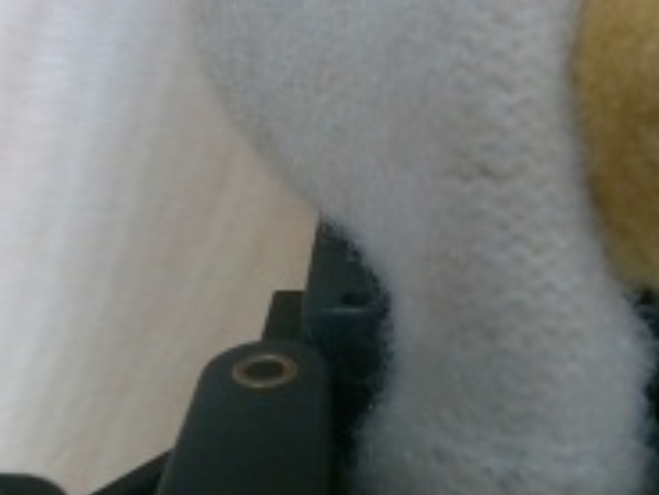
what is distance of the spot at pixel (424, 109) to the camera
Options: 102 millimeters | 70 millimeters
70 millimeters
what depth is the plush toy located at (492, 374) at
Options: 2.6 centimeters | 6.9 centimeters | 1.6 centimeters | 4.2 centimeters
6.9 centimeters
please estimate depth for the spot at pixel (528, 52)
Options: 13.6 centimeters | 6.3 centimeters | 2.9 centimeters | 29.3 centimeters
6.3 centimeters
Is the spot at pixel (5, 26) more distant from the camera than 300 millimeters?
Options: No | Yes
No
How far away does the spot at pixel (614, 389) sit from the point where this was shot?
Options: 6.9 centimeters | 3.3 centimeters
6.9 centimeters
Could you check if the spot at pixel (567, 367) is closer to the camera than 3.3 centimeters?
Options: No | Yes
No
